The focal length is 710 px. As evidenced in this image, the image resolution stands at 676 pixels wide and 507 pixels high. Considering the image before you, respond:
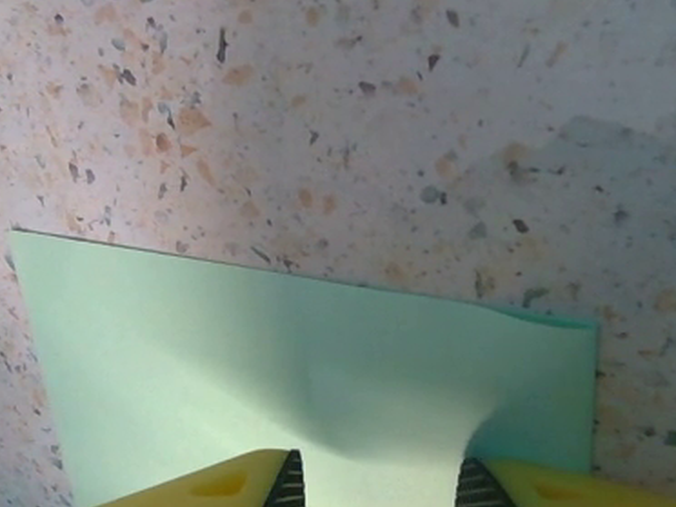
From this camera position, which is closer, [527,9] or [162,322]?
[527,9]

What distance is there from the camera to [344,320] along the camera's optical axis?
9.2 cm

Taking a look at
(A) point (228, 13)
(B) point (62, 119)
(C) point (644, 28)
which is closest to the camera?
(C) point (644, 28)

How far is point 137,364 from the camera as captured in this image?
0.382ft

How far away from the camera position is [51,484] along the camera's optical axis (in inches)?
5.66

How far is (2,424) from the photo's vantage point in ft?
0.47

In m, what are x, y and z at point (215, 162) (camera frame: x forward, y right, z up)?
(0.093, -0.016, 0.012)

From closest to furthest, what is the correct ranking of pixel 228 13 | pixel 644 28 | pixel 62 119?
pixel 644 28
pixel 228 13
pixel 62 119

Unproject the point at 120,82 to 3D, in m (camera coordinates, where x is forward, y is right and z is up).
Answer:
(0.096, -0.029, 0.023)

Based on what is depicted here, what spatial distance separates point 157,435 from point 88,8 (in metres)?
0.07

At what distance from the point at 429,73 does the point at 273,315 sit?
0.134 feet

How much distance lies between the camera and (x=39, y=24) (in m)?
0.10

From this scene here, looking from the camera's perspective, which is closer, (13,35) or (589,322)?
(589,322)

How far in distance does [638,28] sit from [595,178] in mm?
15

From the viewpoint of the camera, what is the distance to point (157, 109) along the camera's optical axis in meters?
0.10

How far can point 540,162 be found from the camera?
72 mm

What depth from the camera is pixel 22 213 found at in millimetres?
117

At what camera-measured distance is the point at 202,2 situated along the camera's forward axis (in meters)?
0.09

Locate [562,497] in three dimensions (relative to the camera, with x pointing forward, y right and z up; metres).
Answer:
(0.074, 0.024, -0.025)

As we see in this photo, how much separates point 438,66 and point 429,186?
0.01 meters

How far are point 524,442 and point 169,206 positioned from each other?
2.22 inches

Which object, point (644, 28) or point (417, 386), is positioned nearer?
point (644, 28)
